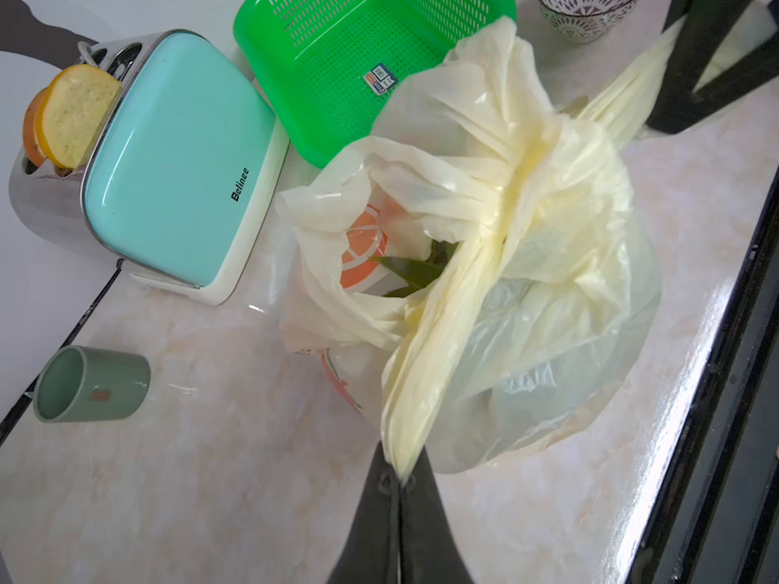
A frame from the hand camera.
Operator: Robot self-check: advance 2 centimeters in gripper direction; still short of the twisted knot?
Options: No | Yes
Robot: Yes
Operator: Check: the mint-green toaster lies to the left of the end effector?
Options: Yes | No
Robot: Yes
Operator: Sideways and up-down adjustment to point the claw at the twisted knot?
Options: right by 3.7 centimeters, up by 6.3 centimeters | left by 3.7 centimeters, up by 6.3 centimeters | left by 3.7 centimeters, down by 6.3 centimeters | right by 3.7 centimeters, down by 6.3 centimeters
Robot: right by 3.7 centimeters, up by 6.3 centimeters
